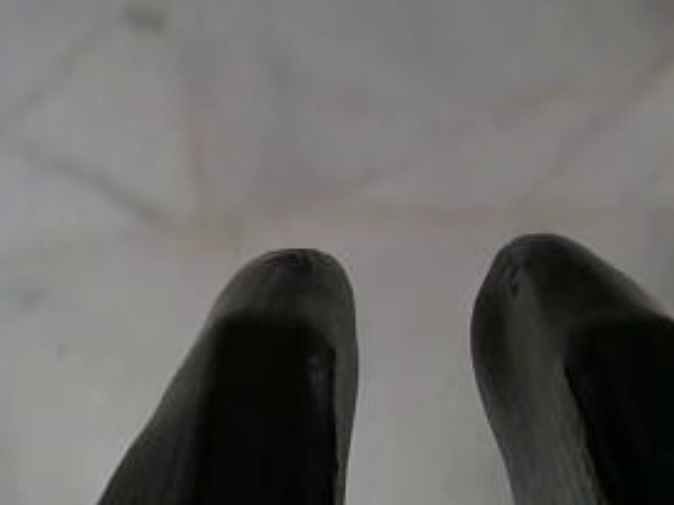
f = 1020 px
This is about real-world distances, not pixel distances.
Compute the norm of the vector from the point at (501,284) to the point at (155,38). -> around 0.693 m
distance camera the point at (155,38) -> around 0.751 m
Which is nearest the camera out of the point at (501,284) and the point at (155,461)? -> the point at (155,461)
What's the depth of the point at (287,83) in this frame? -> around 0.720 m
